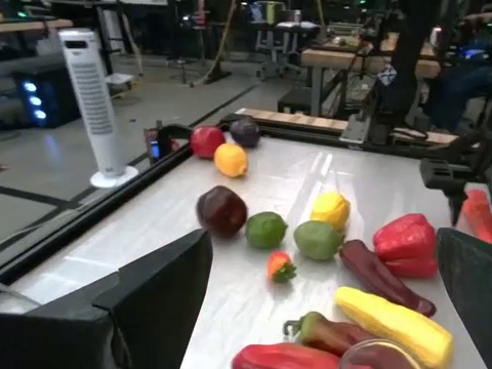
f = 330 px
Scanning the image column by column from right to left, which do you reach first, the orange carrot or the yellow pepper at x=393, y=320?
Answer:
the orange carrot
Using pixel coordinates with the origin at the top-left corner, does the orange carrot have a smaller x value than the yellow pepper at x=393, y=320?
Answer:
no
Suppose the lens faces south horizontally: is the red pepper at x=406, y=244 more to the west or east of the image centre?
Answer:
west
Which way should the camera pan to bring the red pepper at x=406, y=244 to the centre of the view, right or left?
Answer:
right
